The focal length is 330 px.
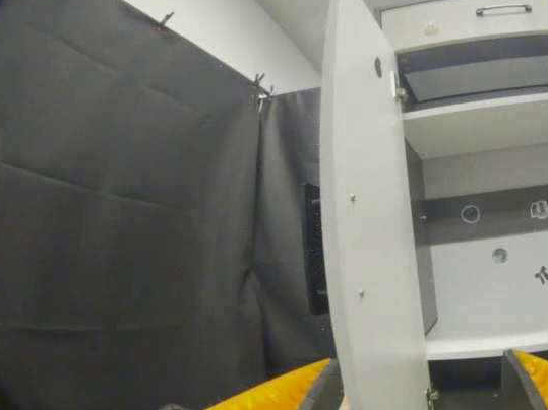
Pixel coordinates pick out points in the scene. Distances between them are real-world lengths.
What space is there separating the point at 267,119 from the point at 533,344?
1327 mm

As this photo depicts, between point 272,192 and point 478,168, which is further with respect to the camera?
point 272,192

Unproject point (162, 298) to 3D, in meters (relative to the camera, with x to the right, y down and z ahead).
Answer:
(-0.366, 0.307, 0.924)

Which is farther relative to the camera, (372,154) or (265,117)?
(265,117)

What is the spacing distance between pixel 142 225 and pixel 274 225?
16.82 inches

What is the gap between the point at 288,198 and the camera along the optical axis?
1062mm

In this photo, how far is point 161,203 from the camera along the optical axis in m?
1.024

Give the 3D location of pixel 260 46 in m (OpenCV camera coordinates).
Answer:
(-0.223, -1.405, 2.356)

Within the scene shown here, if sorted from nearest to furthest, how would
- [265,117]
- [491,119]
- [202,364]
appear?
1. [491,119]
2. [202,364]
3. [265,117]

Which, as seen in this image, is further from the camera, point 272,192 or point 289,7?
point 289,7

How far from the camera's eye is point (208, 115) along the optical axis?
1.263 meters

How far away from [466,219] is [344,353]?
1.758ft

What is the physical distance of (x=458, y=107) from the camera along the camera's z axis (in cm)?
47.0

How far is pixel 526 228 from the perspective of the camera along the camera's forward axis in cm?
53.9

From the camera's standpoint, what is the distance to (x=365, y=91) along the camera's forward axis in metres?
0.376

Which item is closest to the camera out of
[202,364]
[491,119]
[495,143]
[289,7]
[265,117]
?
[491,119]

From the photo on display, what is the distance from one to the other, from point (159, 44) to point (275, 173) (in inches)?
29.90

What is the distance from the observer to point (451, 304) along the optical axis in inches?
24.04

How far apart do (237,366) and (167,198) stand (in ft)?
2.073

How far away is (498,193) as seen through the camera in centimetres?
58.5

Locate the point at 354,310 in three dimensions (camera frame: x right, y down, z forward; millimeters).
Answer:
(64, 104, 264)

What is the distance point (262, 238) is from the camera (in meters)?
1.063

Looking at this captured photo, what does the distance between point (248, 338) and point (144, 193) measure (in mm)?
601
